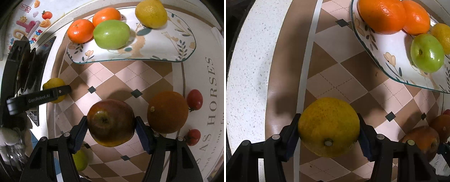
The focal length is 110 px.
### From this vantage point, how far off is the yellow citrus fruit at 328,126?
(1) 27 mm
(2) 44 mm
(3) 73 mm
(3) 73 mm

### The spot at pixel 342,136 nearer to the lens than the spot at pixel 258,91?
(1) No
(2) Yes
(2) Yes

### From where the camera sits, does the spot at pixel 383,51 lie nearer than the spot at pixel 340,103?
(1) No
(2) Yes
(1) No

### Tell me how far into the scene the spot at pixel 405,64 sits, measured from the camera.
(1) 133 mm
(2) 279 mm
(1) 133 mm

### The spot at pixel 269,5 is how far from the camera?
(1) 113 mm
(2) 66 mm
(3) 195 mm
(1) 113 mm

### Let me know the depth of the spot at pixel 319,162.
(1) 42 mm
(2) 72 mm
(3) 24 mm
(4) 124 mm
(4) 124 mm

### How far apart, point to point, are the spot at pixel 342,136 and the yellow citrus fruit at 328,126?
12 mm

